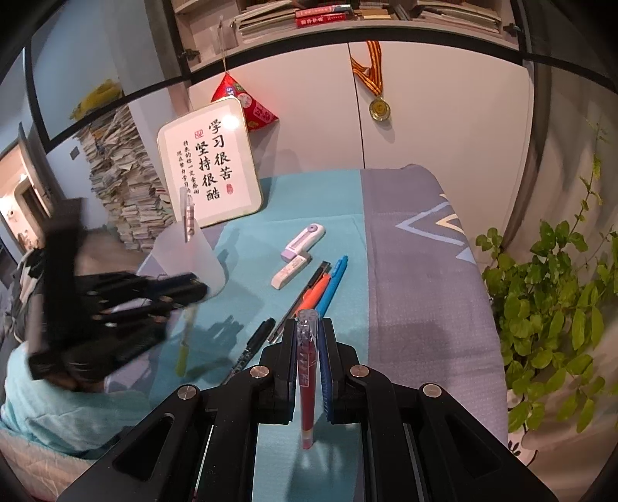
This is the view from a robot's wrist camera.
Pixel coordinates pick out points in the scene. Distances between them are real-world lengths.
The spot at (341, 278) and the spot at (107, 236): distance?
~2683 millimetres
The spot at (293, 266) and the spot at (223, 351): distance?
~140 millimetres
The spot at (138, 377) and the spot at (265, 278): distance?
~231 millimetres
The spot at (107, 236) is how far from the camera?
About 1853 millimetres.
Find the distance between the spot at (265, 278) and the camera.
Roughly 320 millimetres from the viewpoint.
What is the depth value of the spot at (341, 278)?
Around 295 millimetres.
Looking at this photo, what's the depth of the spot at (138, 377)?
Close to 232 millimetres.
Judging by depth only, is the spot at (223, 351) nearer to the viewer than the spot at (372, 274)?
Yes.
